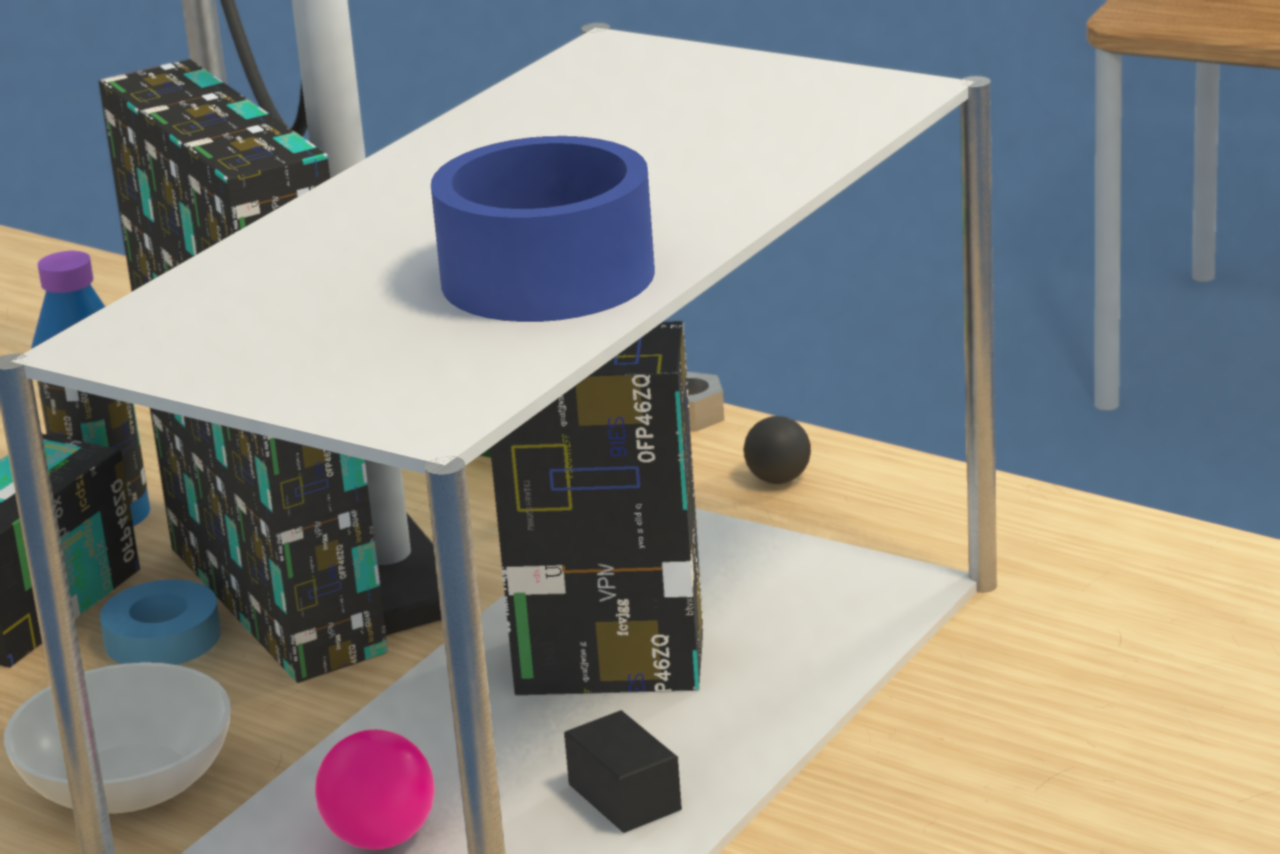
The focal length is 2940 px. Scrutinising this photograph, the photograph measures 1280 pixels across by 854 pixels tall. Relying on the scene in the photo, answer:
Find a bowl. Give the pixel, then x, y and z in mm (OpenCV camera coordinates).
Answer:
[134,734], at (-260, 158, 1509)

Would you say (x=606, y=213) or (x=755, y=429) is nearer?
(x=606, y=213)

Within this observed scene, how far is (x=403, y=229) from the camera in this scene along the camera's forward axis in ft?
4.422

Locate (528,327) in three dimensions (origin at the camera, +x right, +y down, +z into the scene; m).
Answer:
(-0.047, -0.042, 1.242)

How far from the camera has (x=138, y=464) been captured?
1.724 m

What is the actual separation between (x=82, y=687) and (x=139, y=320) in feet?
0.559

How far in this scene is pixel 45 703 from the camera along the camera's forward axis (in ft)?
4.907

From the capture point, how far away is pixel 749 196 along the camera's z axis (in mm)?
1356

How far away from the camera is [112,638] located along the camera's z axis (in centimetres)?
158.3

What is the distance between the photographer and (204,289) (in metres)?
1.301

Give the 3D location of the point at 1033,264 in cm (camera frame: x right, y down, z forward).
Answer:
(50.1, -20.7, 374.3)

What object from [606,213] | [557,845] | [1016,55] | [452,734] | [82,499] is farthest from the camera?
[1016,55]

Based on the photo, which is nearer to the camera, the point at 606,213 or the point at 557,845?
the point at 606,213

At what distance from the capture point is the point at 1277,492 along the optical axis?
10.367 ft

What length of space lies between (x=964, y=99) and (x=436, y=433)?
0.426 metres

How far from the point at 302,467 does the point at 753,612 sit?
10.13 inches

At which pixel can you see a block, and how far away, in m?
[623,771], 1.391 m

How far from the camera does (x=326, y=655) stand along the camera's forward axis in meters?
1.559

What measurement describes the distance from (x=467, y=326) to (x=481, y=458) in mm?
536
